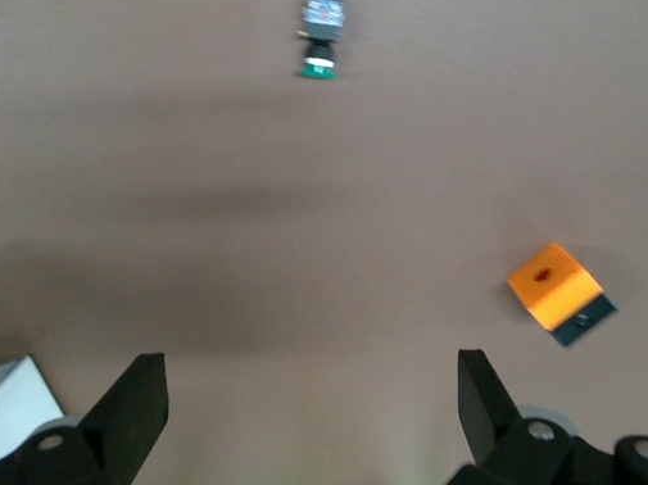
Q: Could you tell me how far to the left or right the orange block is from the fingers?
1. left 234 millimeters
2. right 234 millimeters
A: 2.
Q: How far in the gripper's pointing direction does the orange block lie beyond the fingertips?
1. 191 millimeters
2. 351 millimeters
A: 2.
